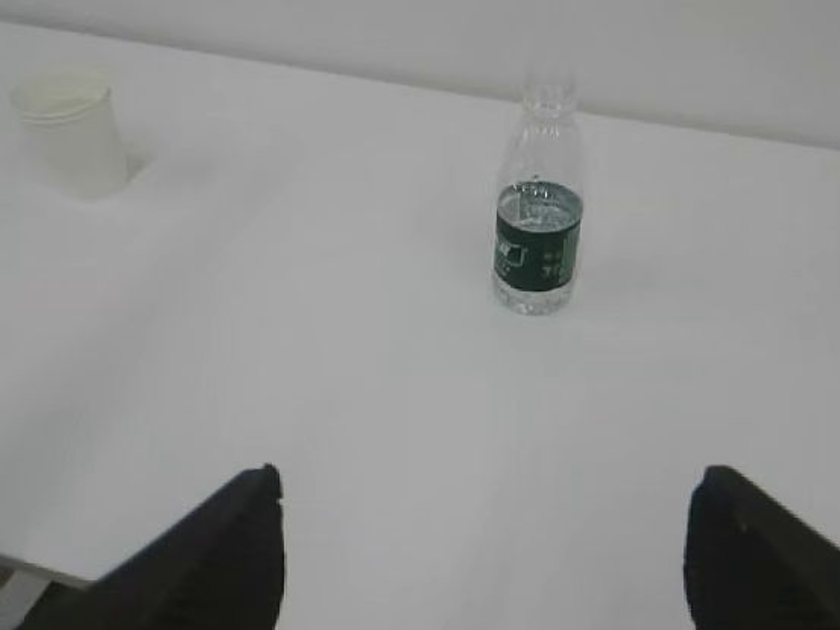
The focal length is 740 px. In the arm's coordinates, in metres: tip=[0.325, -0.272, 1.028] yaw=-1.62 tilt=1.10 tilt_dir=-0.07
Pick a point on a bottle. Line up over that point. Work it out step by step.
Bottle: at (540, 205)
Spot straight below the gripper: below the image
Gap right in the image ≈ 0.051 m
Gap up in the image ≈ 0.306 m
Image right, in the arm's axes = (cos(yaw), sin(yaw)) = (cos(-1.62), sin(-1.62)) = (-0.049, -0.999)
Image up, in the arm's axes = (-sin(yaw), cos(yaw)) = (0.999, -0.049)
Move = gap right × image right + gap up × image up = 0.051 × (-0.049, -0.999) + 0.306 × (0.999, -0.049) = (0.303, -0.066) m
New position = tip + move = (0.325, -0.272) + (0.303, -0.066) = (0.628, -0.338) m
Length of the move = √(0.303² + (-0.066)²) = 0.310 m
Lined up to begin with (within 0.02 m)? 0.310 ≥ 0.02, so no
